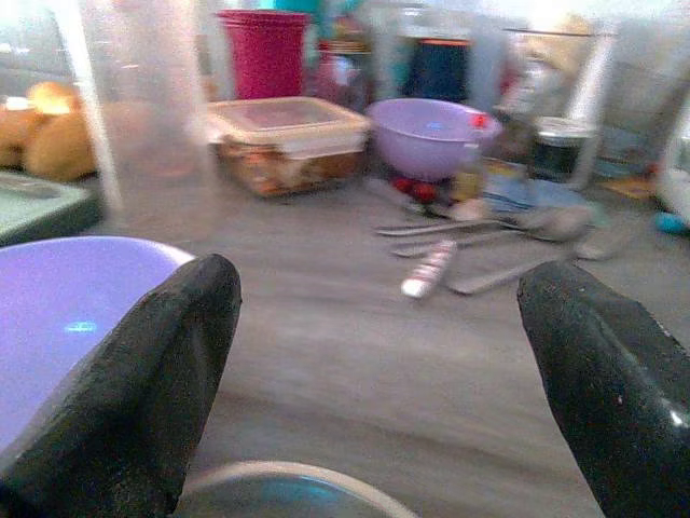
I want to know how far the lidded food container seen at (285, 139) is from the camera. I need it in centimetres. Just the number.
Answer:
36.9
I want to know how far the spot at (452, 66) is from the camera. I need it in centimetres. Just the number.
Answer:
52.3
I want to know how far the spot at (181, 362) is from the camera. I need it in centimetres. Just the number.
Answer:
6.7
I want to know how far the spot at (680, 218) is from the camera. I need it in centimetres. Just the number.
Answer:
38.5
